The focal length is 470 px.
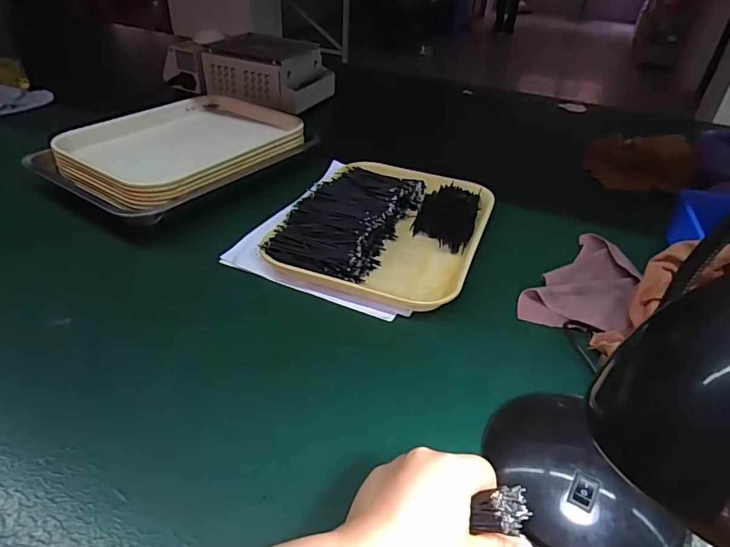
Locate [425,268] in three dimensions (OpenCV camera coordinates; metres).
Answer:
(0.067, -0.005, 0.524)

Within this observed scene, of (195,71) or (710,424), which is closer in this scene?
(710,424)

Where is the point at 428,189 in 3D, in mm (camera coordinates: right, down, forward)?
(90, -120, 672)

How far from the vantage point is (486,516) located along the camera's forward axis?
265mm

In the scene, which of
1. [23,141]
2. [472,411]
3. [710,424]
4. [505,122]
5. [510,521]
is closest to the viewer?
[710,424]

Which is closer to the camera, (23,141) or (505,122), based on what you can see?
(23,141)

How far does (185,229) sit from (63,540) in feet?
1.195

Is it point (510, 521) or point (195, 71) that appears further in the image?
point (195, 71)

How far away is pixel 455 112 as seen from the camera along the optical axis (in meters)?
1.359

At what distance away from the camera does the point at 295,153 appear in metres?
0.709

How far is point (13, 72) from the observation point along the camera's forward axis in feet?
2.778

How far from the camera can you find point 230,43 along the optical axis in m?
0.871

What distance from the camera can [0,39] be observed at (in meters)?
0.831

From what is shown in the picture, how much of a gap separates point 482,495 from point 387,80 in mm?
1273

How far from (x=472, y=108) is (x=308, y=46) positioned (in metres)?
0.613

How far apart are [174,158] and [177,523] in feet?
1.906

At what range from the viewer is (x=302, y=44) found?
86.9 cm

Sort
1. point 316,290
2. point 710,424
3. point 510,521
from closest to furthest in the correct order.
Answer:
1. point 710,424
2. point 510,521
3. point 316,290

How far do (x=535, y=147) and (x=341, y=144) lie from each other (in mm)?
550

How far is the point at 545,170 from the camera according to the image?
1335 mm

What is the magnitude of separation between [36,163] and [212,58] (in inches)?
15.74

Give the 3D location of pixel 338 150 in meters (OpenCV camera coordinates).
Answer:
(-0.077, -0.358, 1.384)

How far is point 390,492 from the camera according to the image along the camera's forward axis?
0.857ft
